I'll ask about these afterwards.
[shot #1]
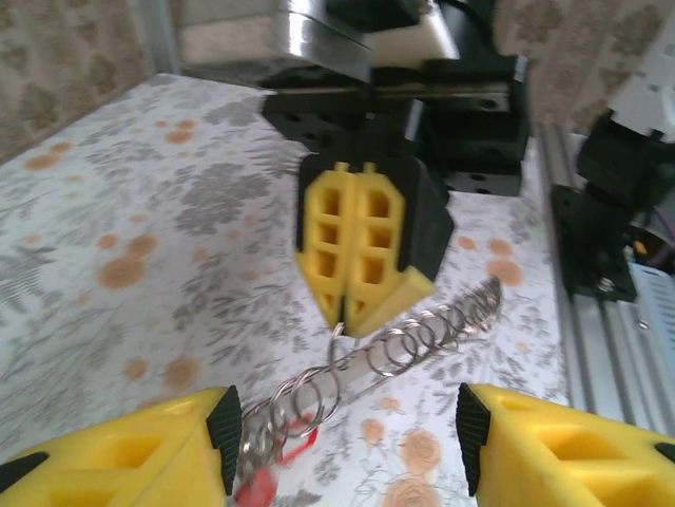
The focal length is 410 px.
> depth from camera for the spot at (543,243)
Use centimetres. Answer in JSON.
{"result_cm": 48.4}
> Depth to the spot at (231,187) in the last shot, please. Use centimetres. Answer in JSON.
{"result_cm": 53.2}
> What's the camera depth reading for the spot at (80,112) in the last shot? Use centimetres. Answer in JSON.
{"result_cm": 68.7}
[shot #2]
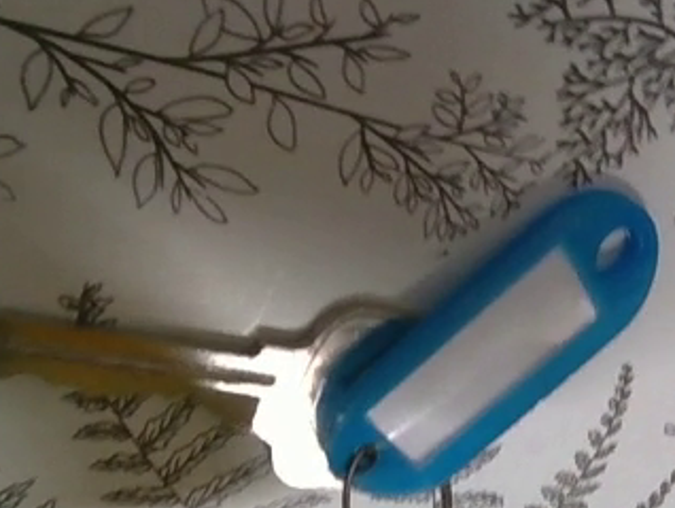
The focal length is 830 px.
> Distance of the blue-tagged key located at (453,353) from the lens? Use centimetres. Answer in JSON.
{"result_cm": 9.7}
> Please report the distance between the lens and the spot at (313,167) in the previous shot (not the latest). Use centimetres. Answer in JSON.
{"result_cm": 15.9}
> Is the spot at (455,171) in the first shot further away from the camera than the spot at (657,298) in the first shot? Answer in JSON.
{"result": false}
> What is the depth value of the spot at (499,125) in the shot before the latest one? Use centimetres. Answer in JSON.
{"result_cm": 15.0}
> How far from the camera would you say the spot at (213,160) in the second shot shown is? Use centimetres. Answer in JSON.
{"result_cm": 8.1}
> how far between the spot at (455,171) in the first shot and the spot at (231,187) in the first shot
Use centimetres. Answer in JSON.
{"result_cm": 40.8}
